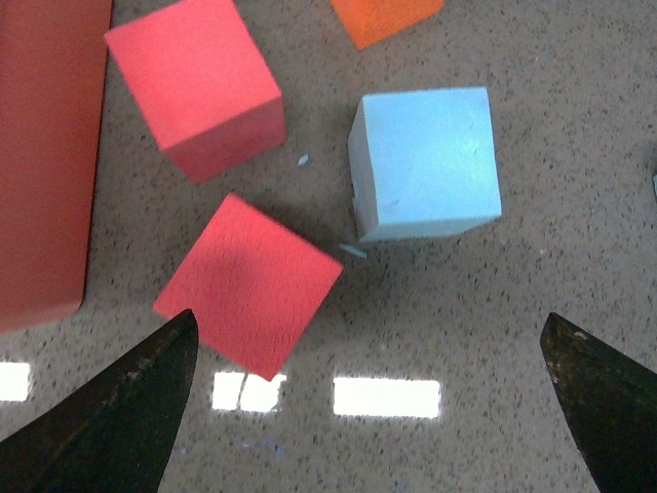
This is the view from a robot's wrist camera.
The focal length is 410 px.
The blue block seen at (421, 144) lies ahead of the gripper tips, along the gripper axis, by 103 millimetres.
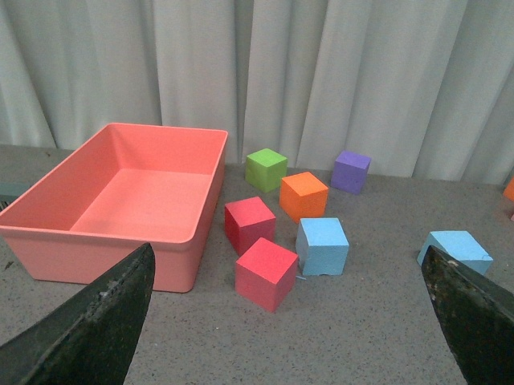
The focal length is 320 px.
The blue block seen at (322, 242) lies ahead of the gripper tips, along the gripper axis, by 268 millimetres.
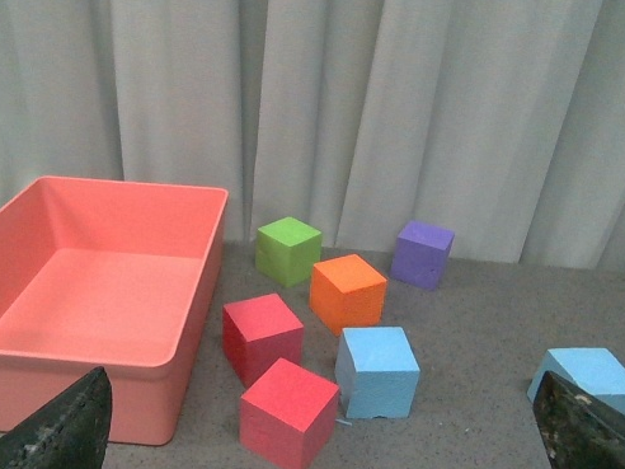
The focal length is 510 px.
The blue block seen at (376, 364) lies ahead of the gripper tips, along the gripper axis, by 271 millimetres.
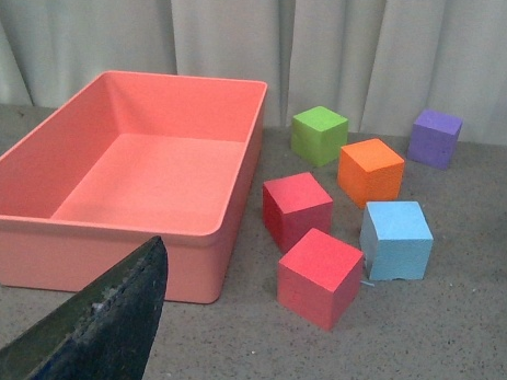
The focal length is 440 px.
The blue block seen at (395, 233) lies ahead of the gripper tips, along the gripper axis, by 270 millimetres.
